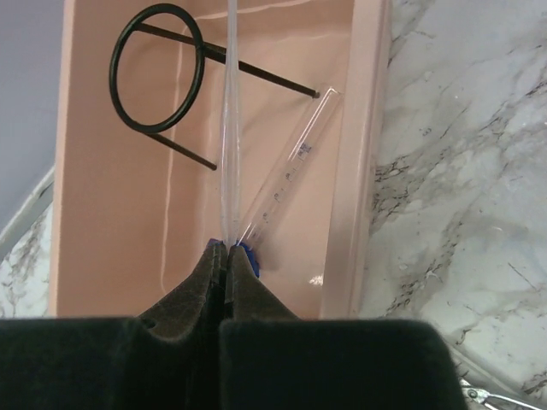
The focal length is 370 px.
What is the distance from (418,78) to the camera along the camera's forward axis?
0.927 feet

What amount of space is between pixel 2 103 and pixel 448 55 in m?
0.42

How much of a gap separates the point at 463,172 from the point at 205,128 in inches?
8.77

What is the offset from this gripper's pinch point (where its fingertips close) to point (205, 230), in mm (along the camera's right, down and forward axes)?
(-50, 5, 219)

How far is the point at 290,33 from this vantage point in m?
0.32

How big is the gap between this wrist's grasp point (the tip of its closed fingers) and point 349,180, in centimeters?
5.9

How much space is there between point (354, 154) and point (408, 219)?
0.15 metres

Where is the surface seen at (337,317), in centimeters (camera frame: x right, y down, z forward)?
(2.7, 4.9, 16.3)

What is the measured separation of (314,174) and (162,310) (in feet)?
0.81

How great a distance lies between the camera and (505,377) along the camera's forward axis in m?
0.26

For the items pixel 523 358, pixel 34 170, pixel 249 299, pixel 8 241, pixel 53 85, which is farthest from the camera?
pixel 8 241

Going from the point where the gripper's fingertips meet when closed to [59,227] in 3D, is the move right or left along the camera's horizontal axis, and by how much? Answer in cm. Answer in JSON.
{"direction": "left", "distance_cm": 13.6}

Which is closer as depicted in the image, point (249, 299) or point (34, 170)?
point (249, 299)

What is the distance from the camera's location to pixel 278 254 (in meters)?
0.33

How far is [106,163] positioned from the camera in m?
0.28

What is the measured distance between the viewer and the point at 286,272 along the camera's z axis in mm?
327

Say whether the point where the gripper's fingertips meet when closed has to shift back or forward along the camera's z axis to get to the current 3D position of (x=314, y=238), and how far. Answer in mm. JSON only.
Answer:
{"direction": "forward", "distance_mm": 167}

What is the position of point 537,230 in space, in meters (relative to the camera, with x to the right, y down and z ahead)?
(0.170, 0.016, 0.253)

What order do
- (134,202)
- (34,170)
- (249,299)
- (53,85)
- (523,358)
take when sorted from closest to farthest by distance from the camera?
1. (249,299)
2. (523,358)
3. (134,202)
4. (53,85)
5. (34,170)

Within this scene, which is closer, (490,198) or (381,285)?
(490,198)

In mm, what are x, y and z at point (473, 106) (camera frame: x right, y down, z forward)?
(138, -68, 268)

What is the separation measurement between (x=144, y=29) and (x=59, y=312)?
0.702ft

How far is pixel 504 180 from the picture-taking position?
260 millimetres

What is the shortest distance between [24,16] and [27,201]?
309 millimetres

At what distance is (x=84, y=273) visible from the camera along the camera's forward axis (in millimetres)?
272

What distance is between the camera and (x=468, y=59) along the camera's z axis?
0.880ft
